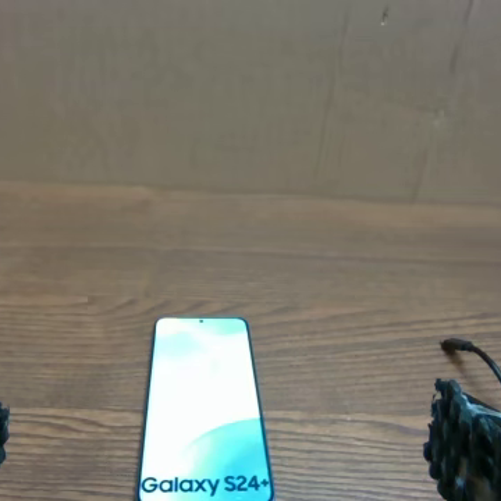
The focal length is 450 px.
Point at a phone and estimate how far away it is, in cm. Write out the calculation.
Location: (203, 446)
Edge pixels: (146, 409), (260, 409)
Span in the image = 260 − 146 = 114 px
Real span ≈ 7.3 cm
Distance = focal length × real span / span in the image = 450 × 7.3 / 114 = 28.8 cm
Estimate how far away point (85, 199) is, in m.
0.574
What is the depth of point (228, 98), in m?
0.570
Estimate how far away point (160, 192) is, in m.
0.607
